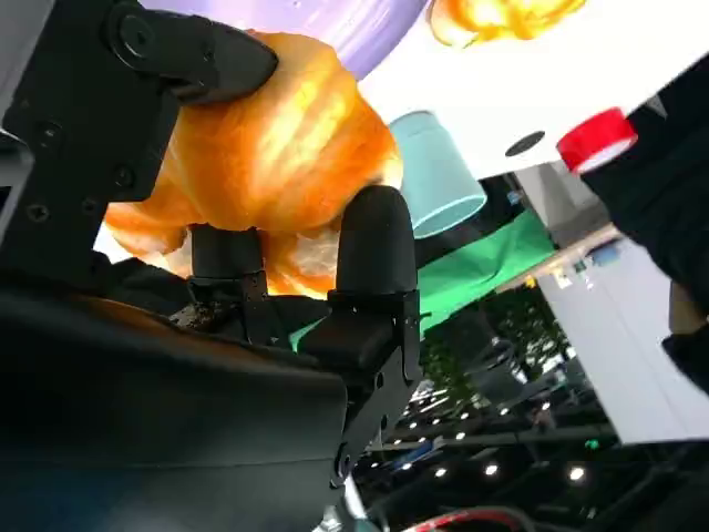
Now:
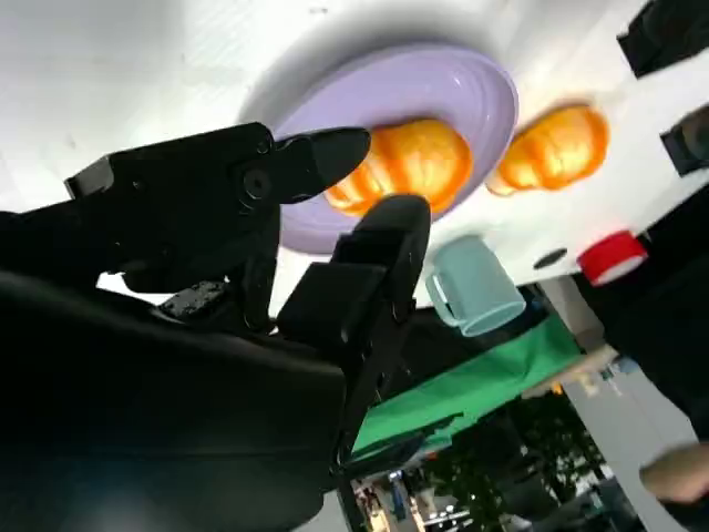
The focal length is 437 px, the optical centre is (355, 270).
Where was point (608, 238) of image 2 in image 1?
[595, 118]
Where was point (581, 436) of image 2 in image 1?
[550, 323]
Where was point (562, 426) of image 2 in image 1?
[534, 314]
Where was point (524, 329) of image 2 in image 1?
[497, 226]
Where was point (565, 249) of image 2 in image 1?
[543, 133]
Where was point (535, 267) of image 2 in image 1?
[507, 155]
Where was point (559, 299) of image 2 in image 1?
[539, 192]
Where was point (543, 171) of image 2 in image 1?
[509, 2]
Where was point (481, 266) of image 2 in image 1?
[432, 152]
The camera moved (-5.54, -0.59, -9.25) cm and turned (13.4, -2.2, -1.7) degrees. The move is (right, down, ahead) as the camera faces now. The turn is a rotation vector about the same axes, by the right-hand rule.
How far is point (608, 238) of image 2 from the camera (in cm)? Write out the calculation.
Match in image 1: (595, 118)
Lens distortion: small
Without the rotation = (595, 118) rotated by (-13.4, 2.2, 1.7) degrees = (607, 231)
Parallax in y = 231 - 238 = -7 px, too small to triangulate
Estimated depth ~ 69.3 cm
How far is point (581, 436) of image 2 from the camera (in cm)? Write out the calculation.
Match in image 1: (550, 323)
Lens distortion: small
Without the rotation = (550, 323) rotated by (-13.4, 2.2, 1.7) degrees = (580, 441)
Parallax in y = 441 - 436 = 5 px, too small to triangulate
Estimated depth ~ 399.4 cm
